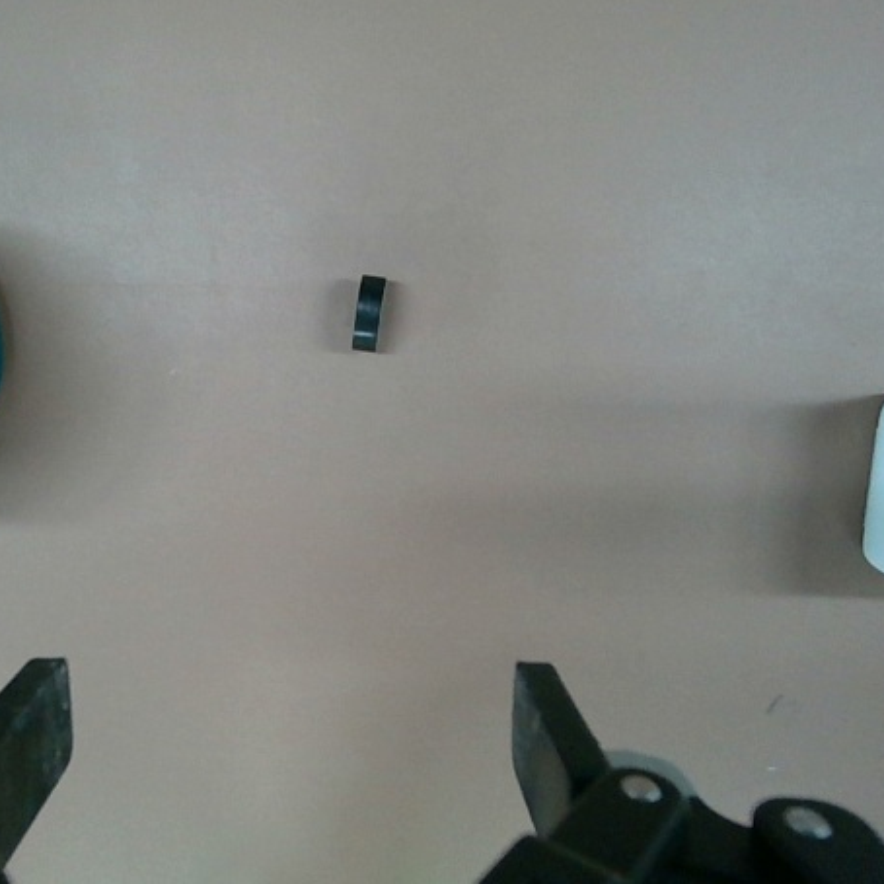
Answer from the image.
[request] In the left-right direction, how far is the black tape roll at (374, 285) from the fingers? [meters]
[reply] right 0.036 m
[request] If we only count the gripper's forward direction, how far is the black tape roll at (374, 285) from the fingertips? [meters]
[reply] 0.406 m
